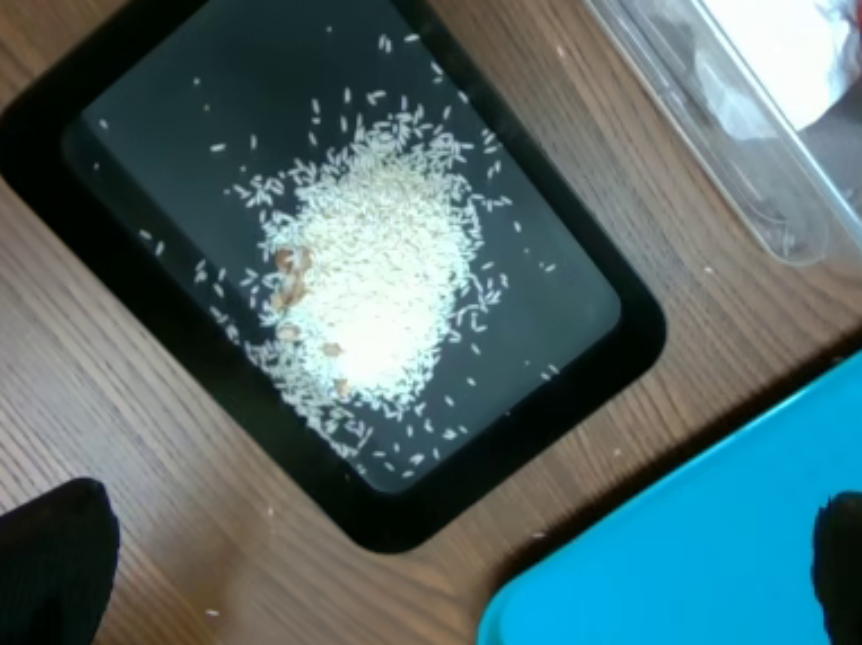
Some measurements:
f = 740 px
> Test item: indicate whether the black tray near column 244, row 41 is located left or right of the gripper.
I'd say left.
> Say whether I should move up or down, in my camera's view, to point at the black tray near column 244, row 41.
Go up to aim at the black tray near column 244, row 41.
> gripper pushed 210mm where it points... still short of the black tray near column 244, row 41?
yep
